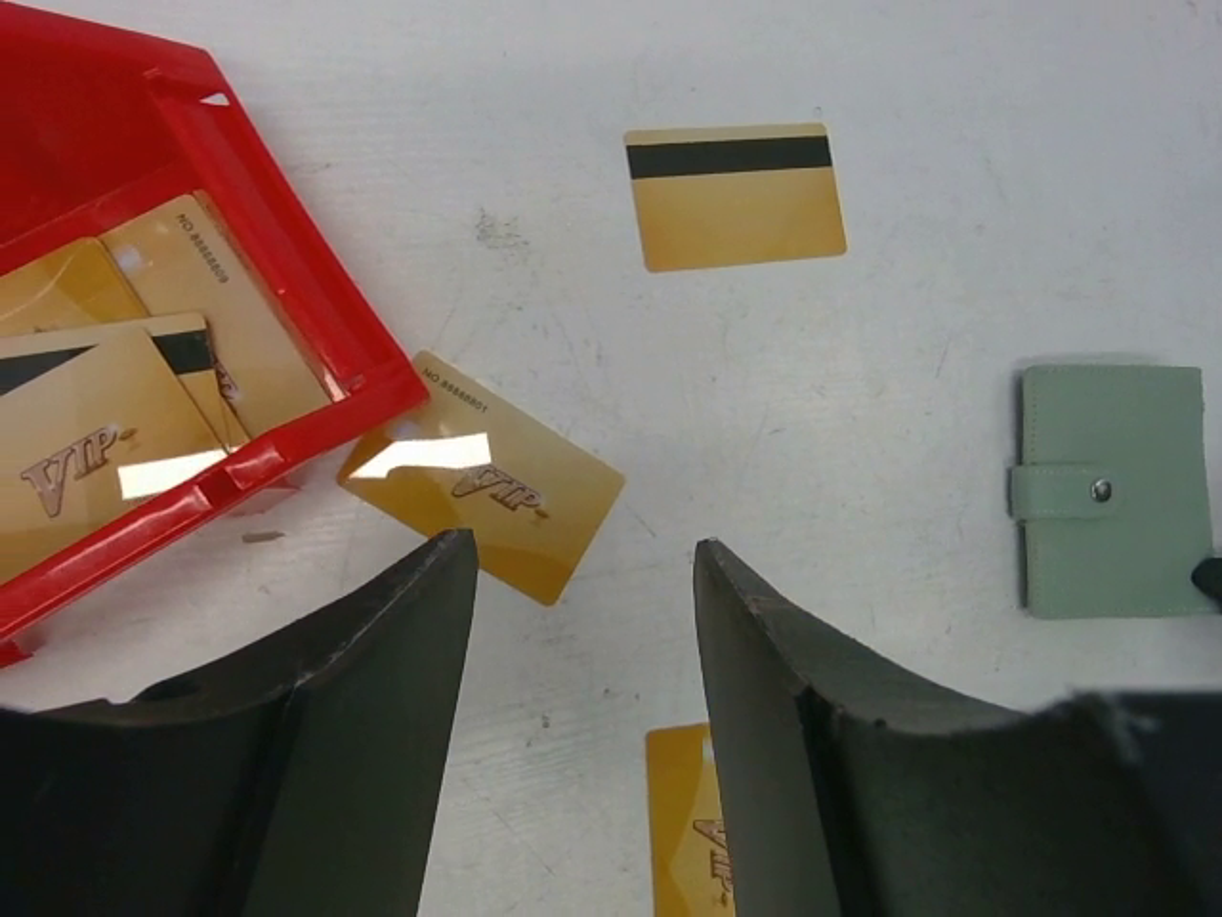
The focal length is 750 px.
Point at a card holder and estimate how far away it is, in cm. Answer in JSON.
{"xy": [1110, 491], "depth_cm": 30.8}
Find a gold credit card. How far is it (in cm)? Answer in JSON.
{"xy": [728, 195], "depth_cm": 28.6}
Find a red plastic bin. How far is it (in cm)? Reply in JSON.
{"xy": [121, 123], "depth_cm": 20.6}
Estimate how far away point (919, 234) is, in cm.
30.7
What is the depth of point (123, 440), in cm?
22.2
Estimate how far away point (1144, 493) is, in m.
0.31
